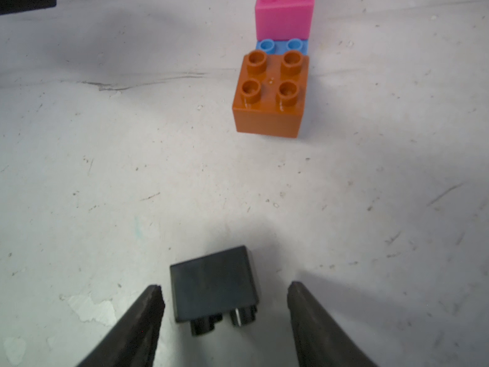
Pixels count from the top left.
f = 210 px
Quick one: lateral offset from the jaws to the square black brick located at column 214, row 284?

0.4 centimeters to the left

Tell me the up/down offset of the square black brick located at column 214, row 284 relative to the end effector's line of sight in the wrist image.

1.7 centimeters up

